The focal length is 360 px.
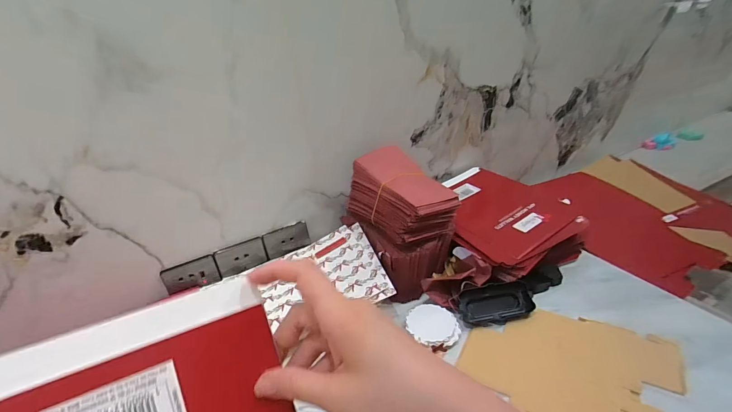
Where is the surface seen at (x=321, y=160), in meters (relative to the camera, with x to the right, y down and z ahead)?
(-0.083, -0.084, 0.664)

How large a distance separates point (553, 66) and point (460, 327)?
639mm

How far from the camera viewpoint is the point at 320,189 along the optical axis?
0.68 m

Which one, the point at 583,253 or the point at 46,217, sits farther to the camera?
the point at 583,253

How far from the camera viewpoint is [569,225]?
604mm

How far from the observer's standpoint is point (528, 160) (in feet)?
3.03

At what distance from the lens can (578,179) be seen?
1210 millimetres

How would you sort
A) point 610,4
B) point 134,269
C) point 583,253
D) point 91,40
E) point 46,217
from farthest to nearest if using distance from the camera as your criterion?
point 610,4 > point 583,253 > point 134,269 > point 46,217 > point 91,40

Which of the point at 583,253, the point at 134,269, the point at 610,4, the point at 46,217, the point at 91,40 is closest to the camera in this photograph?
the point at 91,40

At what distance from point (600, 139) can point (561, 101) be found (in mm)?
242

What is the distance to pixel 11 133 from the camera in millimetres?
439

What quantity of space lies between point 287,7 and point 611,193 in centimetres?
99.9

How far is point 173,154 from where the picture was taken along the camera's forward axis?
539 millimetres

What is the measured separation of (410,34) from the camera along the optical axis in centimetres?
63.8

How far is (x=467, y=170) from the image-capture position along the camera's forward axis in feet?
2.73

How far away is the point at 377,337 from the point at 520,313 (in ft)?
1.29

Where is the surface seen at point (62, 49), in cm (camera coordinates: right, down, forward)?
(-36.5, -18.9, 43.0)

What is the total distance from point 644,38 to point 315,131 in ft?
3.04

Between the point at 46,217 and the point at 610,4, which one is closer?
the point at 46,217

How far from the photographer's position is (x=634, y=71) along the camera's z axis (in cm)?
94.8

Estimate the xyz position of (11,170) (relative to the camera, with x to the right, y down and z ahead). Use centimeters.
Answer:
(-44.8, -4.6, 45.3)

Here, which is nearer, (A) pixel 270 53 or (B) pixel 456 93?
(A) pixel 270 53

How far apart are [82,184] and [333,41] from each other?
1.412ft
